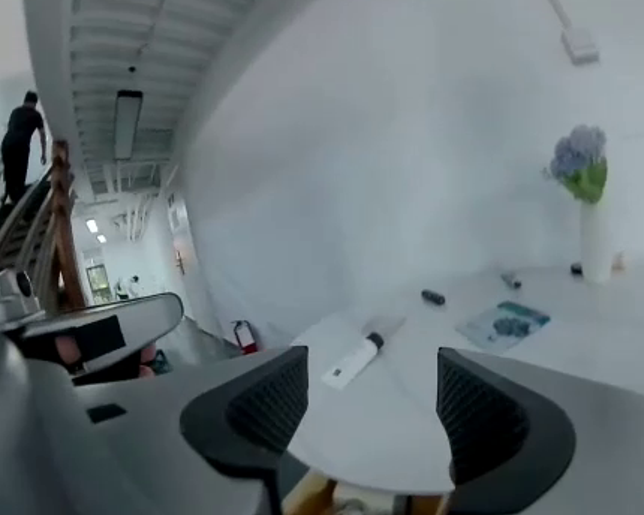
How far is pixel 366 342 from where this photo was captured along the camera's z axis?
37.7cm

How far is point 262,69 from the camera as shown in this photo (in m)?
1.04

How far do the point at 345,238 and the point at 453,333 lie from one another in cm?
62.1

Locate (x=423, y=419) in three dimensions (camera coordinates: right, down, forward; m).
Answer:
(0.108, 0.194, 0.217)

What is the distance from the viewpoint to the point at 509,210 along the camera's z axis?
1.551ft

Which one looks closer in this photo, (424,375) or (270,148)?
(424,375)

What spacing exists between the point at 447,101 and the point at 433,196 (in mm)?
300

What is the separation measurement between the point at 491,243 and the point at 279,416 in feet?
2.24

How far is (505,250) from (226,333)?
261.6 centimetres

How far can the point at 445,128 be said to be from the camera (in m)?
0.54

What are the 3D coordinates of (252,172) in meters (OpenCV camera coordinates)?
(-0.425, -0.492, 1.298)

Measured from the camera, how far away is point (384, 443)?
20.6cm

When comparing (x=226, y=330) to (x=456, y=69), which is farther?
(x=226, y=330)

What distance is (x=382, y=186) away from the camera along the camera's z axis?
2.422ft

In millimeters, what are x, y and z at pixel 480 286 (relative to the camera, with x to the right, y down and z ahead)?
(398, 82, 486)

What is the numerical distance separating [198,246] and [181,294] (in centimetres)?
188.1

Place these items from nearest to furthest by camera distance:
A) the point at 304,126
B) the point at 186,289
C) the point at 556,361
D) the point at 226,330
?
the point at 556,361 → the point at 304,126 → the point at 226,330 → the point at 186,289

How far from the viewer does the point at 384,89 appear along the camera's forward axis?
0.63m

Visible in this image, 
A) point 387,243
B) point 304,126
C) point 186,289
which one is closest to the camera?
point 387,243

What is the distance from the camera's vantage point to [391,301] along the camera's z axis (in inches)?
23.14

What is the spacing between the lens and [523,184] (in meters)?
0.43

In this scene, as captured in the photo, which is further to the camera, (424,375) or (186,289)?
(186,289)

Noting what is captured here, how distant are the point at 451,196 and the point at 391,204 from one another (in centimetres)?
20.9
